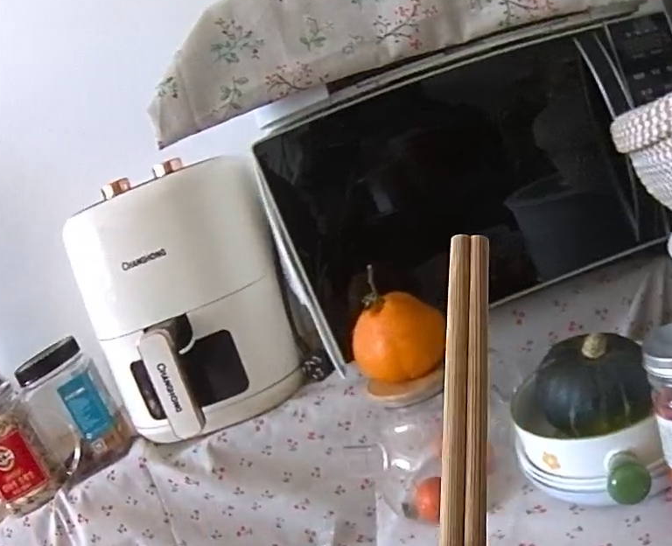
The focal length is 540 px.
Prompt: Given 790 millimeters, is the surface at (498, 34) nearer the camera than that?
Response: Yes.

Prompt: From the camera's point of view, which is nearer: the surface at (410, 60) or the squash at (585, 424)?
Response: The squash at (585, 424).

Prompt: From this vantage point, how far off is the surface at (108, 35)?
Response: Approx. 905 millimeters.

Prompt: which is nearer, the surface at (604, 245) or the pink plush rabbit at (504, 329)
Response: Not visible.

